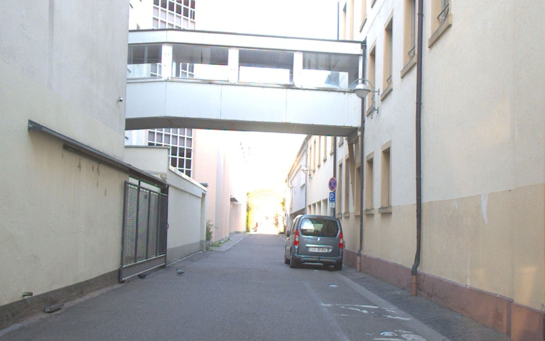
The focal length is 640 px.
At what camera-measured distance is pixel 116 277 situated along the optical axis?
1284 cm

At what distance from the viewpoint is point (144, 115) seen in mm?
20447

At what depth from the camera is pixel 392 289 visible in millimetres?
14687

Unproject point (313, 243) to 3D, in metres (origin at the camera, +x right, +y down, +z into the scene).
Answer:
(1.37, 2.34, 21.41)

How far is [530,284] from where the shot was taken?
7.01 metres

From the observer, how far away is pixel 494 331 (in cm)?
831

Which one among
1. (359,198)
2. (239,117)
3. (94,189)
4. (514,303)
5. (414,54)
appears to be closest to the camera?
(514,303)

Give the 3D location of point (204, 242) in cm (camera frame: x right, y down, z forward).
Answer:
(-333, 342, 3181)

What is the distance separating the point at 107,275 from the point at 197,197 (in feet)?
51.2

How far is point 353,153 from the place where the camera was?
22.8 m

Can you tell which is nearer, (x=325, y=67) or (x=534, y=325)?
(x=534, y=325)

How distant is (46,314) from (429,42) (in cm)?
841

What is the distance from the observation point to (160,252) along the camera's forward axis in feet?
58.7

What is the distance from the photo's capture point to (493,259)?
850 centimetres

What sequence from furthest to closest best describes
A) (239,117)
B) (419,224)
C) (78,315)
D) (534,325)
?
1. (239,117)
2. (419,224)
3. (78,315)
4. (534,325)

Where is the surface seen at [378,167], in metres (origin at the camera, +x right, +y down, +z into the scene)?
(3.02, -0.09, 18.02)

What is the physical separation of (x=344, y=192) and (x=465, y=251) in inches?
646

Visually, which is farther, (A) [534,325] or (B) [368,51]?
(B) [368,51]

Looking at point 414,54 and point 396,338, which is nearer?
point 396,338

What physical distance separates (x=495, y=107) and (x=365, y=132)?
1191 cm

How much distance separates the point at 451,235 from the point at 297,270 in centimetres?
1106

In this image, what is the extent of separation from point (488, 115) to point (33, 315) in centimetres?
662

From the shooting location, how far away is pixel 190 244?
2569 centimetres
